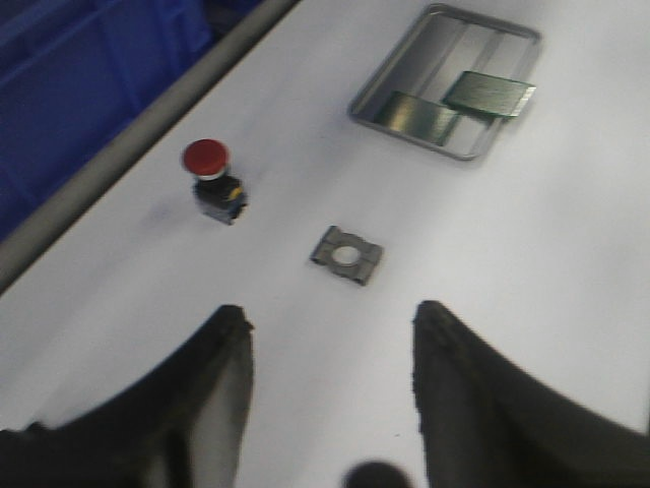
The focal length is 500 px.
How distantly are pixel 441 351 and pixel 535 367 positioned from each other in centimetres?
31.6

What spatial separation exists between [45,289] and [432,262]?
0.32 m

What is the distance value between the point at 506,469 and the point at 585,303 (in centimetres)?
38.1

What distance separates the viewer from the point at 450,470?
9.4cm

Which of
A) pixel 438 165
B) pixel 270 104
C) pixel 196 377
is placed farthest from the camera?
pixel 270 104

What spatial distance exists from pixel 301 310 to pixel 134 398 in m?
0.34

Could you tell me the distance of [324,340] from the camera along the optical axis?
0.39 metres

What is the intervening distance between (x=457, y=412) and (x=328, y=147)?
43.2cm

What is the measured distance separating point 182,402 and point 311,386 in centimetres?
31.3

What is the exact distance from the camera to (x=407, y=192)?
1.553 feet

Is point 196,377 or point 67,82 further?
point 67,82

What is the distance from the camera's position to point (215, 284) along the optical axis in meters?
0.42

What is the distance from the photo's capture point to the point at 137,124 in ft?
1.55

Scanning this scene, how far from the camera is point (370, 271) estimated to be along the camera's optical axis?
0.42 meters

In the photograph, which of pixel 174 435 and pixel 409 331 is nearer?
pixel 174 435

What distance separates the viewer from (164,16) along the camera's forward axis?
44.9 centimetres

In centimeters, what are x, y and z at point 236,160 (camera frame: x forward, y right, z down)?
(49.6, -8.9, -6.3)

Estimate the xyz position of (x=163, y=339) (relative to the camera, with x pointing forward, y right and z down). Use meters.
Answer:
(0.395, -0.128, 0.091)

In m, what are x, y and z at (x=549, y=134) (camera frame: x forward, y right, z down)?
(0.509, 0.226, -0.089)

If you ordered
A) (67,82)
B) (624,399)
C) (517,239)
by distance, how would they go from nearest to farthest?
1. (624,399)
2. (67,82)
3. (517,239)

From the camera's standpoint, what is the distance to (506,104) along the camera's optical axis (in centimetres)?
53.2

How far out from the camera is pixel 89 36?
14.89 inches

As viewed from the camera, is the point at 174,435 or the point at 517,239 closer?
the point at 174,435
